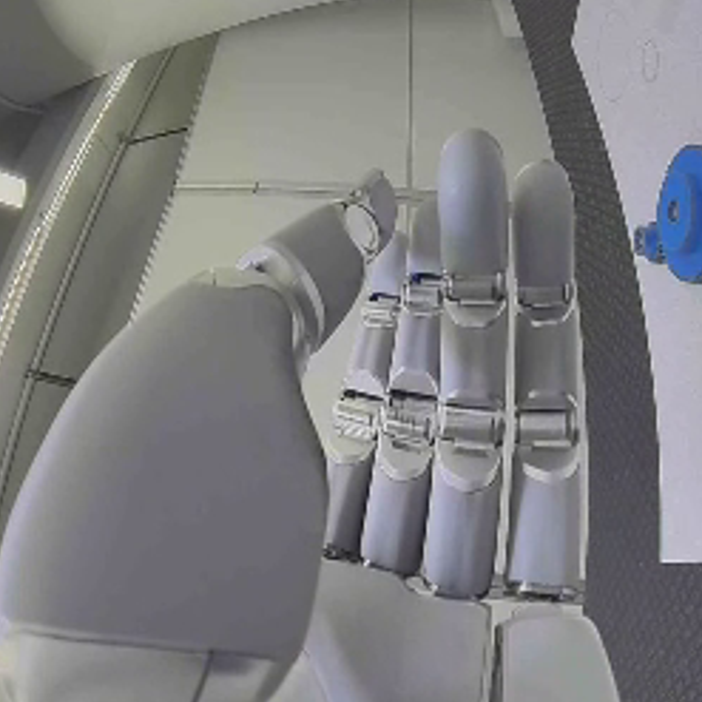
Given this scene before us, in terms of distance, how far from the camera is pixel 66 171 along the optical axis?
4.583 ft

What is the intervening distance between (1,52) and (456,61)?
2.081m

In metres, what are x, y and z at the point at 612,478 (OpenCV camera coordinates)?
(0.235, 0.090, 0.303)

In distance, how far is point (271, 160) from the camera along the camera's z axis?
143.9cm

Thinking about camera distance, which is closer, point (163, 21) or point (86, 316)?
point (163, 21)

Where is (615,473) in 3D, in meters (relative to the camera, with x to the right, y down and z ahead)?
(0.234, 0.085, 0.298)

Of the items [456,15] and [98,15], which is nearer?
[98,15]

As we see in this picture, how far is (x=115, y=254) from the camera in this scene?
1.723 meters

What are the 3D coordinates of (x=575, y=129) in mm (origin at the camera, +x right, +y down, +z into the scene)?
(242, -181, 352)

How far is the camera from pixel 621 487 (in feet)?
0.934

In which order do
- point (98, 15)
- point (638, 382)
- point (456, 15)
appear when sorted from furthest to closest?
1. point (456, 15)
2. point (98, 15)
3. point (638, 382)

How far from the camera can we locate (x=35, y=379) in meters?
1.599

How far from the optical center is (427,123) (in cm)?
141.1

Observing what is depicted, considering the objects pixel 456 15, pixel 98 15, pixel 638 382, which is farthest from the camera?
pixel 456 15

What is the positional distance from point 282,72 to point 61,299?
1.474 metres

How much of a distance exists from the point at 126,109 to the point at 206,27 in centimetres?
96.4

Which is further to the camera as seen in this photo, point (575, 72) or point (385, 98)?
point (385, 98)

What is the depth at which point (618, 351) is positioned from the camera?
30.1cm

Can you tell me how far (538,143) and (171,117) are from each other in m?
1.873

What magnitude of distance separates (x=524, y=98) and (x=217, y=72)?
138.8 cm

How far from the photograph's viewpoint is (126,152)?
1888 millimetres

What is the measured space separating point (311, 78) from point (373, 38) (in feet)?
1.099

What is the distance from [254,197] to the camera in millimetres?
1408
